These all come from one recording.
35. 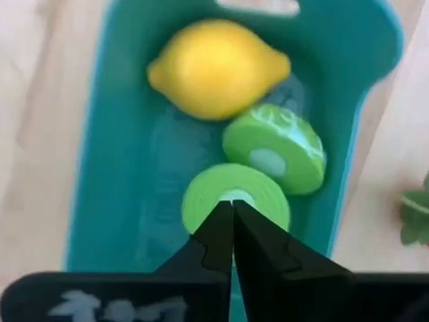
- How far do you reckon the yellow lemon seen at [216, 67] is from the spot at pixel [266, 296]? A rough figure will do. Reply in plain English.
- The Euclidean distance from the yellow lemon seen at [216, 67] to the spot at pixel [266, 296] measures 9 centimetres.
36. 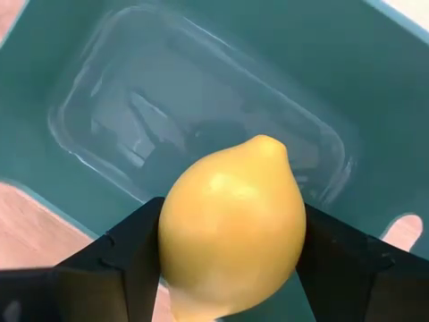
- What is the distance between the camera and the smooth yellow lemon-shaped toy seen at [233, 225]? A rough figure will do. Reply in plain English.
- The camera is separated from the smooth yellow lemon-shaped toy seen at [233, 225] by 7 centimetres.
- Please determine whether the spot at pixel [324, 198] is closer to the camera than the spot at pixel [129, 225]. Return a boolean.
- False
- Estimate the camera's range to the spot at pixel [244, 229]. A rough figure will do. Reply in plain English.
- Looking through the camera, the spot at pixel [244, 229] is about 7 centimetres away.
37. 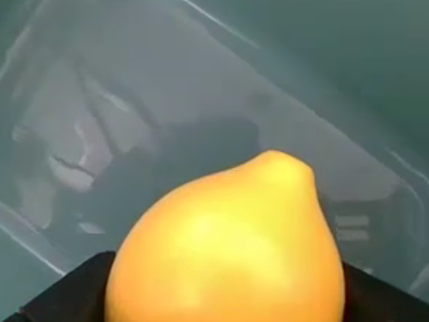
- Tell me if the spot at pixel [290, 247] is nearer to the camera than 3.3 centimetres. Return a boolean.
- False
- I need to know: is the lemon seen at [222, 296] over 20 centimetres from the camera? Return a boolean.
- False
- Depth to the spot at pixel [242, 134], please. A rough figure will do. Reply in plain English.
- The spot at pixel [242, 134] is at a depth of 13 centimetres.
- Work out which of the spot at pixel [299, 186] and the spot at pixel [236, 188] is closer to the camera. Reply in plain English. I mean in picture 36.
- Of the spot at pixel [299, 186] and the spot at pixel [236, 188], the shallower in depth is the spot at pixel [236, 188].
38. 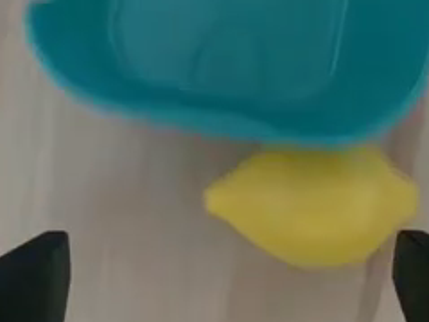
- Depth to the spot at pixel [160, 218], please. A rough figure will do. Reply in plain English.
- The spot at pixel [160, 218] has a depth from the camera of 20 centimetres.
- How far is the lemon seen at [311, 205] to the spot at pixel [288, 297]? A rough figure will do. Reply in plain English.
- The straight-line distance between the lemon seen at [311, 205] and the spot at pixel [288, 297] is 5 centimetres.
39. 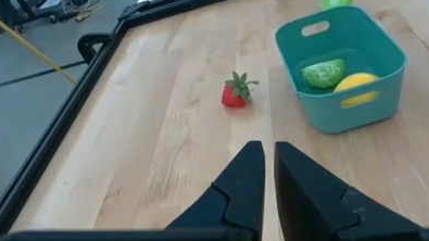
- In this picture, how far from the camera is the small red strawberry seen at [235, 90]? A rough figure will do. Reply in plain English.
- The camera is separated from the small red strawberry seen at [235, 90] by 41 centimetres.
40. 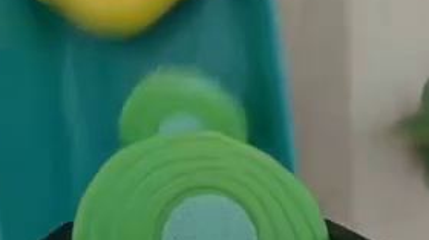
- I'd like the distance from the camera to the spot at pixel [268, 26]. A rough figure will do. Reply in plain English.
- From the viewpoint of this photo, the spot at pixel [268, 26] is 18 centimetres away.
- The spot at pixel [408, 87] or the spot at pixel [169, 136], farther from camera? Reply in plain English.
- For the spot at pixel [408, 87] versus the spot at pixel [169, 136], the deeper object is the spot at pixel [408, 87].
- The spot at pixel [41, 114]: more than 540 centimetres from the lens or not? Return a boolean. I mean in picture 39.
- False
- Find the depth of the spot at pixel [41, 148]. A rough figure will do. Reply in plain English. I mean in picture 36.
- In camera coordinates, the spot at pixel [41, 148] has a depth of 13 centimetres.
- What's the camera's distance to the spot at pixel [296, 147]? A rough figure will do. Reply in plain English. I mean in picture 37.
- The spot at pixel [296, 147] has a depth from the camera of 13 centimetres.
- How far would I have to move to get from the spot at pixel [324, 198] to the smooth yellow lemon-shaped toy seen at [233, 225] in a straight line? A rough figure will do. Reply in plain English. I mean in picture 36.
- Straight-line distance, the spot at pixel [324, 198] to the smooth yellow lemon-shaped toy seen at [233, 225]: 8 centimetres.
